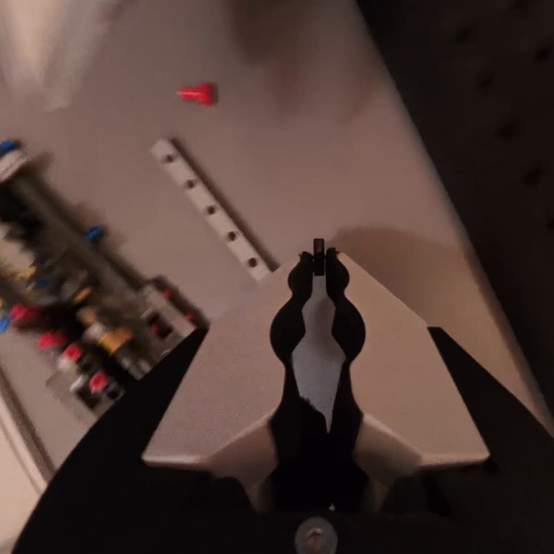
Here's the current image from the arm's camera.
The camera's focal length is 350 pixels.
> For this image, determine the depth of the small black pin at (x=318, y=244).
Maybe 15.0 centimeters.
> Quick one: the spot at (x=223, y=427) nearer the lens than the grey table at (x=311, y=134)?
yes
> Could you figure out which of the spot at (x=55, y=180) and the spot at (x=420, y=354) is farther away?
The spot at (x=55, y=180), I'd say.
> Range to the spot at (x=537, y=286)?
Estimated at 13.1 centimeters.
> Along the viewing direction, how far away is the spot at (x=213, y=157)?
It's about 18.3 centimeters away.
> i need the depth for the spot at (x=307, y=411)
Roughly 16.6 centimeters from the viewpoint.
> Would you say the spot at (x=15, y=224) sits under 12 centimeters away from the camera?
no
